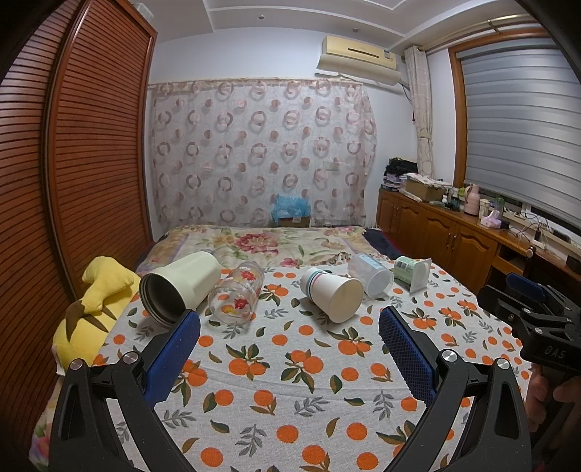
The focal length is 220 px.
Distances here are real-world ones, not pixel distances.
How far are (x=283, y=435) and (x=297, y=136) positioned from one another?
2.25 m

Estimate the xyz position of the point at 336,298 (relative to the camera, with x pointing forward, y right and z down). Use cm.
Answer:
(29.7, 6.3, 7.1)

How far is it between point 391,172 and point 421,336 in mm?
2451

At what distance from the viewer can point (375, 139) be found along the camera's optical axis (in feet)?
6.80

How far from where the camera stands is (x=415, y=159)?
219.5cm

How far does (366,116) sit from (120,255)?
243.9 cm

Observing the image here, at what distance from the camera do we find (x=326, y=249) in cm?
125.4

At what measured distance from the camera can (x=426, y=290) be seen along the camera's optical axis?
1.287 ft

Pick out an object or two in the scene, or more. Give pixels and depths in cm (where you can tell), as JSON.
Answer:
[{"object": "cream tumbler", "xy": [182, 287], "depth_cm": 26.5}, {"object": "floral bedspread", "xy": [261, 243], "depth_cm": 132.7}, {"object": "yellow plush toy", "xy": [91, 309]}, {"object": "square-rimmed yogurt cup", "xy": [414, 271], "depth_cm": 37.7}, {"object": "slatted wardrobe", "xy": [73, 163]}, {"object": "white paper cup", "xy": [334, 294], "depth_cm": 29.3}]

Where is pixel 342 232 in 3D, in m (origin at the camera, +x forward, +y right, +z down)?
(1.575, 0.379, -0.104)

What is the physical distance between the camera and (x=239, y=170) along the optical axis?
6.745 ft

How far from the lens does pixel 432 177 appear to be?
187.7 cm

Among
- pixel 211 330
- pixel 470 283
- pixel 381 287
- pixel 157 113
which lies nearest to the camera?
pixel 211 330

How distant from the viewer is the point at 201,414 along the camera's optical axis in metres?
0.17

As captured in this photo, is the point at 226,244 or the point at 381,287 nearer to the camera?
the point at 381,287

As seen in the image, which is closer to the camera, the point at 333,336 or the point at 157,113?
the point at 333,336

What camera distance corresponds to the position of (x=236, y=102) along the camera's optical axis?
1793 millimetres

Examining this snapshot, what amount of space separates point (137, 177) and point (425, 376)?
1407 millimetres
